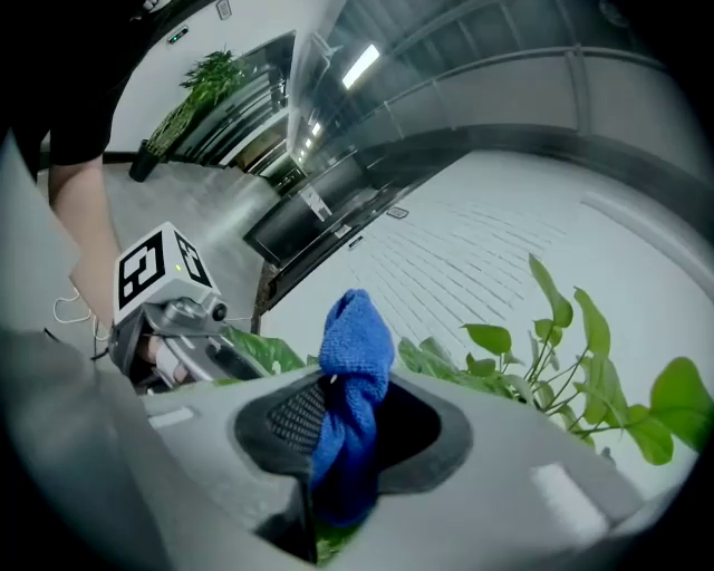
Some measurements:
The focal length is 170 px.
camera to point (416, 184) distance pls 160.0 centimetres.
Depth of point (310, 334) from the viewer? 112.3 centimetres.
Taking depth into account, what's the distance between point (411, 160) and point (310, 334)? 294.4 centimetres.
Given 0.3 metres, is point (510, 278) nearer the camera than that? No.
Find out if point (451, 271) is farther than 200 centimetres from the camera No.
